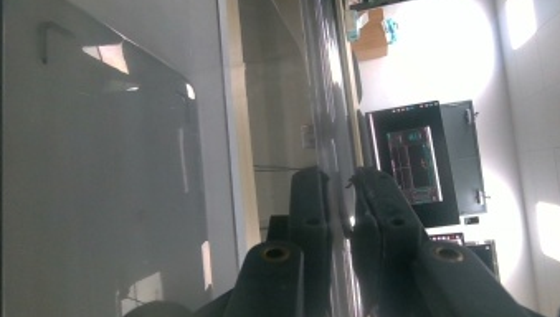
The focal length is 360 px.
The estimated depth of the spot at (126, 246) from the camera is 8.1 in.
Between the spot at (268, 264) and the spot at (524, 159), the one lying at greater depth is the spot at (524, 159).
Of the spot at (369, 126) and the spot at (511, 89), nearest the camera position is the spot at (369, 126).
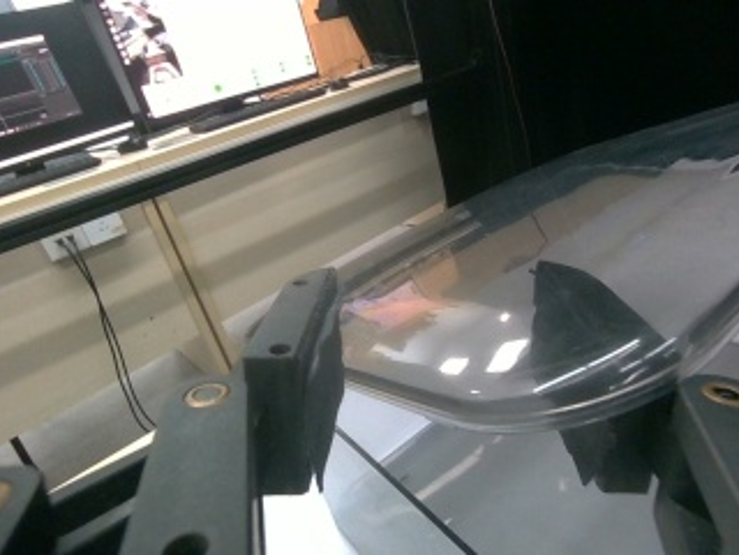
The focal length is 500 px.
The estimated depth of the spot at (19, 262) from the camera is 44.5 in.
Between the spot at (437, 500) and the spot at (287, 163), the one lying at greater depth is the spot at (287, 163).
Of the spot at (331, 246) and the spot at (114, 253), nearest the camera position is the spot at (114, 253).
